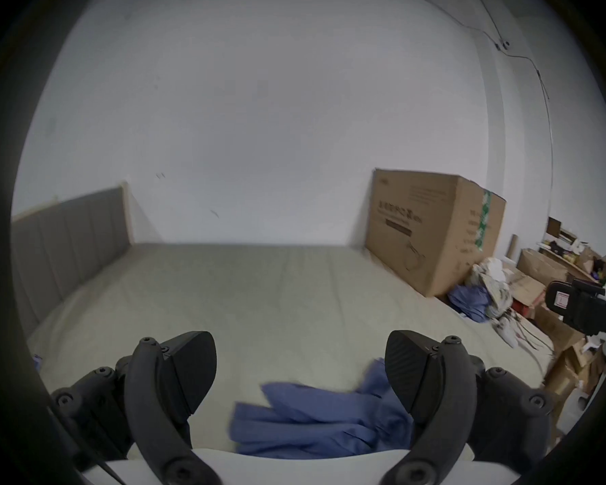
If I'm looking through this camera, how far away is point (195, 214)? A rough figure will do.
About 0.97 meters
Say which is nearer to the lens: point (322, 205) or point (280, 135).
Point (280, 135)
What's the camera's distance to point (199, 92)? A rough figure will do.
About 0.74 meters
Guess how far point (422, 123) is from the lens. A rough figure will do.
About 1.02 meters
